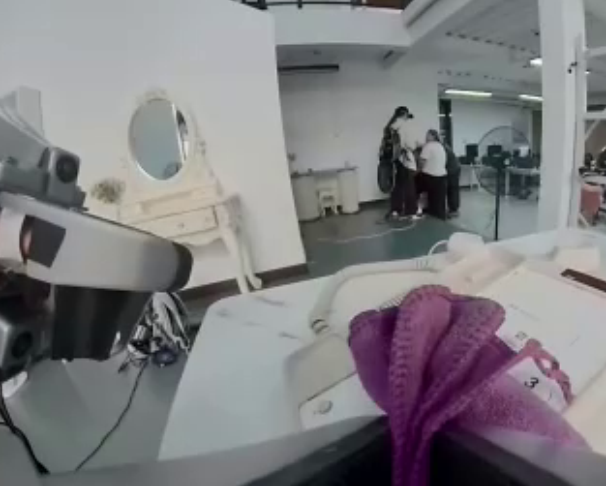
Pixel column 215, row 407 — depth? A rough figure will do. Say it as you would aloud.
Twenty-two centimetres
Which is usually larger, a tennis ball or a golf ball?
A tennis ball
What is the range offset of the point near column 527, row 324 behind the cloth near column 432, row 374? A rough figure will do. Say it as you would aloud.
Five centimetres
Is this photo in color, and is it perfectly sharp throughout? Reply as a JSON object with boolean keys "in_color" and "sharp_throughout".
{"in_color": true, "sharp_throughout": false}
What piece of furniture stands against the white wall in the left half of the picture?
A white vanity table
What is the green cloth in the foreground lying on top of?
The cloth is purple, not green; it lies over pale items on the white table.
